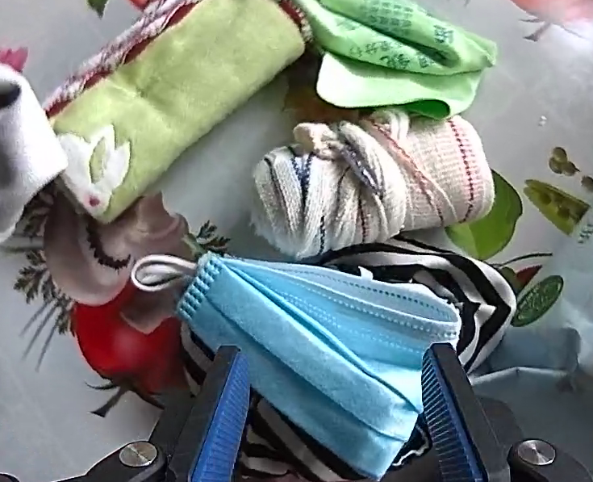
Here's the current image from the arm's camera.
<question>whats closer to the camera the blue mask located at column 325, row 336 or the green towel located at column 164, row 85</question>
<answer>blue mask</answer>
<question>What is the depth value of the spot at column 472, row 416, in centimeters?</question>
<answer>8.6</answer>
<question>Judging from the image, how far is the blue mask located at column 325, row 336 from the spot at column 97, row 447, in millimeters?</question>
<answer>117</answer>
